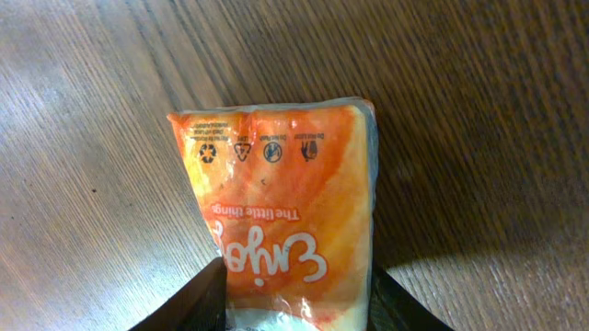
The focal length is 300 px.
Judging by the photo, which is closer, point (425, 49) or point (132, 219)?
point (425, 49)

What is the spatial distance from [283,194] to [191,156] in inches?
1.05

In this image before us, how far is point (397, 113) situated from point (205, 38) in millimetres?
64

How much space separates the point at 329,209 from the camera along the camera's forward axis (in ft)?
0.231

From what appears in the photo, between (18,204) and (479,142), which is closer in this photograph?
(479,142)

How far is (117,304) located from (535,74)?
7.74 inches

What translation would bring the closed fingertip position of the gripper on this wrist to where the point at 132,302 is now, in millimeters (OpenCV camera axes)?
(-80, 35, 56)

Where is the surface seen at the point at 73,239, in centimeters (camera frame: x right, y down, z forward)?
(-11.3, 3.9, 15.2)

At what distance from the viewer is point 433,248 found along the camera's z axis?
0.090 metres

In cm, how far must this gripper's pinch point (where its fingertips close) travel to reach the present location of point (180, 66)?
7.8

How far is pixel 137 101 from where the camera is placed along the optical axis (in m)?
0.112

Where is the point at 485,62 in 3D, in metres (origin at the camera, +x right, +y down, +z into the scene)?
(0.048, -0.025, 0.073)

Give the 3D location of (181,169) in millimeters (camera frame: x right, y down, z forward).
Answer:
(-42, 2, 114)

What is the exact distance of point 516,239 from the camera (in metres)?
0.082

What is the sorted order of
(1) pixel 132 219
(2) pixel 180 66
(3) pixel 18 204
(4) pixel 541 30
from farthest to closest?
(3) pixel 18 204, (1) pixel 132 219, (2) pixel 180 66, (4) pixel 541 30

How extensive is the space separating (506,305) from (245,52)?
0.360 feet

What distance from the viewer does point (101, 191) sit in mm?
134

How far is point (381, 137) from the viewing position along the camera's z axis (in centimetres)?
8.6

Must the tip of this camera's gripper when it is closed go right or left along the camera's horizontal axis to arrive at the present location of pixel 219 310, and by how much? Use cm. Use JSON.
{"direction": "left", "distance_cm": 2.0}

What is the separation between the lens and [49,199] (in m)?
0.149

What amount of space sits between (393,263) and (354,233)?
0.114ft

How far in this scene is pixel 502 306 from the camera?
0.290 feet

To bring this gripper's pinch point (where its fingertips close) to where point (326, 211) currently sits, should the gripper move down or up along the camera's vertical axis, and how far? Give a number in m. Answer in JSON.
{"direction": "up", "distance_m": 0.024}

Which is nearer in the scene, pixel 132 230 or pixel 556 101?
pixel 556 101

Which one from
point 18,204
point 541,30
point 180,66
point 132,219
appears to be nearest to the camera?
point 541,30

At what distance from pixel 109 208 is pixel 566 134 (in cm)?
16.5

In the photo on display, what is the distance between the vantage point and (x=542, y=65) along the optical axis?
0.227ft
